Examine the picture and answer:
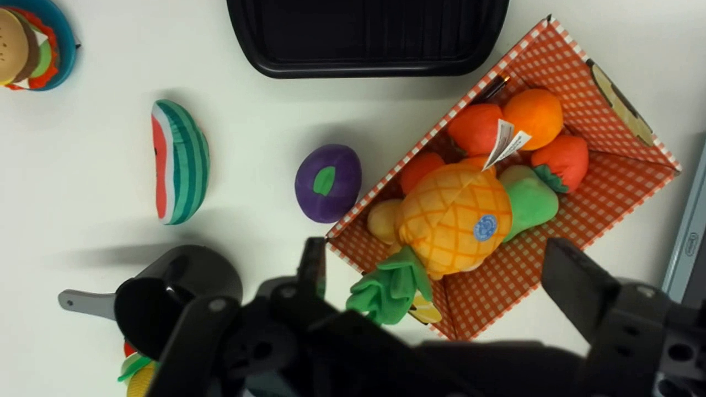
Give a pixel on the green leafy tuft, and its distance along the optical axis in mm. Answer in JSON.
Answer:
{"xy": [389, 289], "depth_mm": 317}

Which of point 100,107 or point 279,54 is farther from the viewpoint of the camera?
point 100,107

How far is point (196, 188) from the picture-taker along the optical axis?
16.66 inches

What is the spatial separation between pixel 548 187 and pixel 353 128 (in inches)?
7.99

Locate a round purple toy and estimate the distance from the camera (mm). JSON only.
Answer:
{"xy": [336, 196], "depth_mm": 393}

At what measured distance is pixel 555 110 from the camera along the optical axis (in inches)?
14.73

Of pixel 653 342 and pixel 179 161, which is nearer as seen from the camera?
pixel 653 342

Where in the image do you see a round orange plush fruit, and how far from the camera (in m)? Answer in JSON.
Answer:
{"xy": [534, 119], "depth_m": 0.372}

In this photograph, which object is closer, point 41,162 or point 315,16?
point 315,16

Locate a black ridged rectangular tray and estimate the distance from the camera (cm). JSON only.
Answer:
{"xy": [369, 68], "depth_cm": 38.8}

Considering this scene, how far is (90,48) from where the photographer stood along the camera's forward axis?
1.349ft

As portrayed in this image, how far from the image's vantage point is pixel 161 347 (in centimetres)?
45.2

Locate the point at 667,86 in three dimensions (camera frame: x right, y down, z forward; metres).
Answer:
(0.318, -0.115, 0.412)

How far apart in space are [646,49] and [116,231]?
60.4 cm

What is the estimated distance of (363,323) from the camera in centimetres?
9.4

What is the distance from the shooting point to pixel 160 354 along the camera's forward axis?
0.45 m

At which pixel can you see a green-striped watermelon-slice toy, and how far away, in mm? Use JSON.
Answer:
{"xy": [184, 165], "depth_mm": 404}

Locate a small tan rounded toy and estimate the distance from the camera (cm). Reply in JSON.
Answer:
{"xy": [383, 220], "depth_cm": 40.2}

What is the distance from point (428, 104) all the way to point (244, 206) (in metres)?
0.23

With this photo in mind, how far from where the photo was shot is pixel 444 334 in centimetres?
39.1

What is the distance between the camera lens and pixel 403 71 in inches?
15.30

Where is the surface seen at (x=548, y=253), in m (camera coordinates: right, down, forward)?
(0.074, 0.021, 0.155)

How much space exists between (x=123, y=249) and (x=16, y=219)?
124 mm
